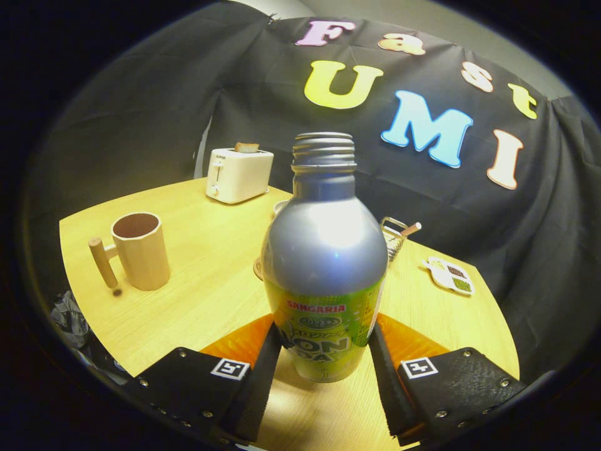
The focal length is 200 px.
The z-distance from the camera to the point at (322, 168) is 79 millimetres.
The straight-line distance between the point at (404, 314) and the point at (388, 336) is 259 millimetres.
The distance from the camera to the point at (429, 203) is 641 millimetres.
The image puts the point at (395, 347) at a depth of 83 millimetres.
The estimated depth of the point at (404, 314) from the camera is 295 millimetres.
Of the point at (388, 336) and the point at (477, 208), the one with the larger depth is the point at (477, 208).
